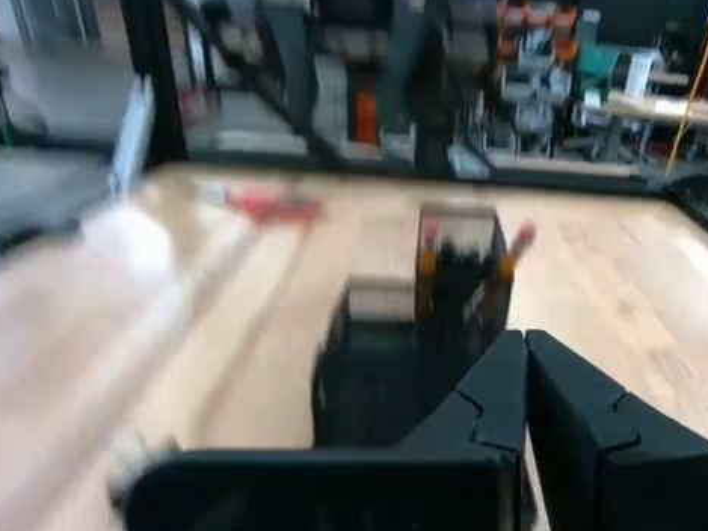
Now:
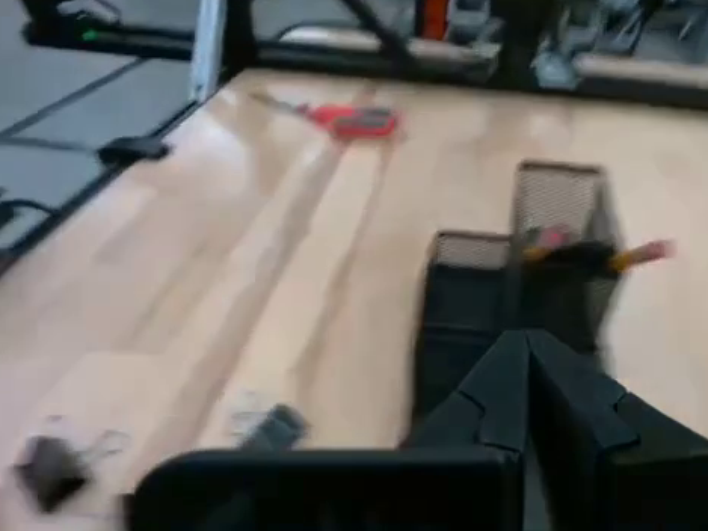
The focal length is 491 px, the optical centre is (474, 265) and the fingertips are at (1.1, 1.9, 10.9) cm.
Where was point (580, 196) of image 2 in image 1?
[480, 236]
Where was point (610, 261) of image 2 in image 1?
[501, 264]
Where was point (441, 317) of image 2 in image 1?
[346, 358]
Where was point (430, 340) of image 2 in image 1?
[336, 376]
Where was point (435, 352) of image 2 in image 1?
[337, 385]
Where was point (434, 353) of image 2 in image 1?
[335, 386]
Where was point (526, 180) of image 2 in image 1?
[434, 223]
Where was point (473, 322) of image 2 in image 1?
[379, 359]
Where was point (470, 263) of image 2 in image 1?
[380, 313]
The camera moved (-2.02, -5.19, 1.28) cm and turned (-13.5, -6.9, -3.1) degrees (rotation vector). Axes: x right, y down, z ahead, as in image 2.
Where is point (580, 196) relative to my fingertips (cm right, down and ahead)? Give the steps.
Match in image 1: (480, 236)
Lens distortion: small
Without the rotation = (480, 236) rotated by (13.5, 6.9, 3.1) degrees = (546, 117)
Parallax in y = 117 - 196 = -79 px
Pixels from centre = 117 - 265 = -148 px
Depth = (focal length * move down - pixels from centre * move ahead) / parallax = (491 * (-5.19) - (-148) * 1.28) / (-79) = (-2548.29 - (-189.44)) / (-79) = -2358.85 / (-79) = 29.9 cm
Right of the camera = (x - centre x) * depth / focal length = (580 - 474) * 29.9 / 491 = 6.5 cm
Down from the camera = (y - centre y) * depth / focal length = (196 - 265) * 29.9 / 491 = -4.2 cm
Offset = (right, down, depth) - fingertips = (6.5, -4.2, 29.9) - (1.1, 1.9, 10.9) = (5.4, -6.1, 19.0) cm
Between the fingers? no
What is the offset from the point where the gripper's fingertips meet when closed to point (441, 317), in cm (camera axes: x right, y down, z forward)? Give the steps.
Match in image 1: (346, 358)
Lens distortion: small
Without the rotation = (346, 358) rotated by (13.5, 6.9, 3.1) degrees = (408, 235)
Parallax in y = 235 - 317 = -82 px
Pixels from centre = 235 - 265 = -30 px
Depth = (focal length * move down - pixels from centre * move ahead) / parallax = (491 * (-5.19) - (-30) * 1.28) / (-82) = (-2548.29 - (-38.4)) / (-82) = -2509.89 / (-82) = 30.6 cm
Right of the camera = (x - centre x) * depth / focal length = (441 - 474) * 30.6 / 491 = -2.1 cm
Down from the camera = (y - centre y) * depth / focal length = (317 - 265) * 30.6 / 491 = 3.2 cm
Offset = (right, down, depth) - fingertips = (-2.1, 3.2, 30.6) - (1.1, 1.9, 10.9) = (-3.2, 1.3, 19.7) cm
Between the fingers? no
